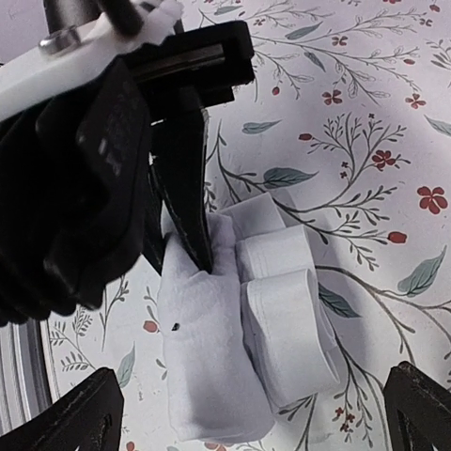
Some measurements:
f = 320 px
Query: Which is closer, the white cloth at pixel (217, 398) or the flowered table cloth at pixel (391, 122), to the gripper fingertips? Tell me briefly.
Result: It's the white cloth.
